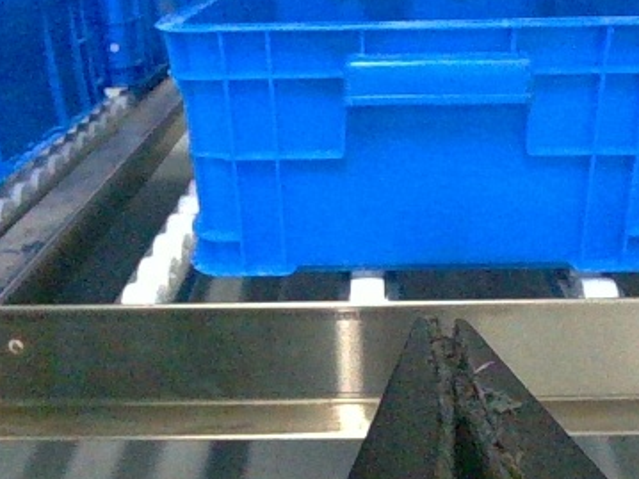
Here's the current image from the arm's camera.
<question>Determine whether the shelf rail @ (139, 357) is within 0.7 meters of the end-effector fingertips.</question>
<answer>Yep.</answer>
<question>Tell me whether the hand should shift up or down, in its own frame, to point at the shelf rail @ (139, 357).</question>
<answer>Down.</answer>
